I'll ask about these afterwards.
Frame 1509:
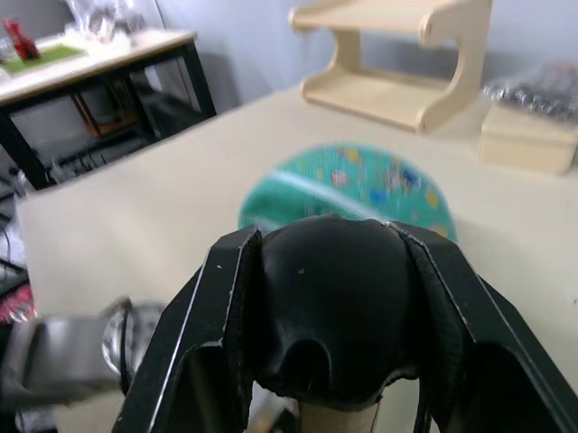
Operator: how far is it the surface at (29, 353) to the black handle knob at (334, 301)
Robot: around 11.1 in
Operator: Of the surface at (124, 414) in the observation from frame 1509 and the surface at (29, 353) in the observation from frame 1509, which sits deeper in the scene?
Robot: the surface at (29, 353) in the observation from frame 1509
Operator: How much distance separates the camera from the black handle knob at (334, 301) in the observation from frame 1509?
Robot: around 2.6 in
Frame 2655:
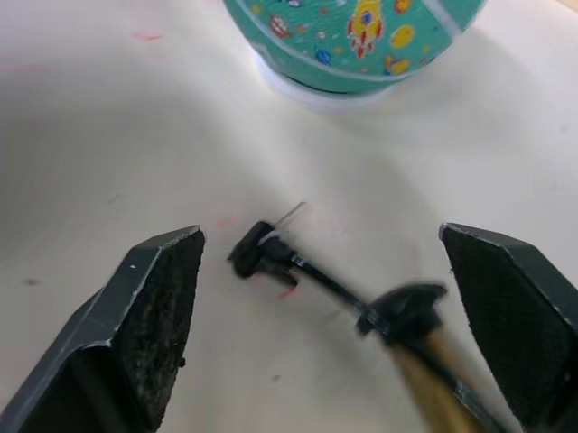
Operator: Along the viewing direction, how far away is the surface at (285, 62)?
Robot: around 9.7 in
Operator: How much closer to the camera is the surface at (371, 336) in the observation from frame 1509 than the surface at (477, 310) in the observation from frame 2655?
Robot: 0.8 in
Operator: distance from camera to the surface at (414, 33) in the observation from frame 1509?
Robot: around 20.3 in
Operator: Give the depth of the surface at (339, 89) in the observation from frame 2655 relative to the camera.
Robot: around 10.4 in
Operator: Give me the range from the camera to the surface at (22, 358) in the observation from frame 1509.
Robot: around 9.7 in
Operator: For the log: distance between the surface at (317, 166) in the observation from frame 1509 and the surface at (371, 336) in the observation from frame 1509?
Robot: around 8.5 in
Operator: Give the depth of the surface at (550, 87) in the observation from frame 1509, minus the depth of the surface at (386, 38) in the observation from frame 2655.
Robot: 11.3 in
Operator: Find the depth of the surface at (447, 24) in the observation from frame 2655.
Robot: around 8.8 in
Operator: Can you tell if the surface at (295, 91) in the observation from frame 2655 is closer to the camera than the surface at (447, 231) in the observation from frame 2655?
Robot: no
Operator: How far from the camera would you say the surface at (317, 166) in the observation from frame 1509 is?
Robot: around 10.6 in
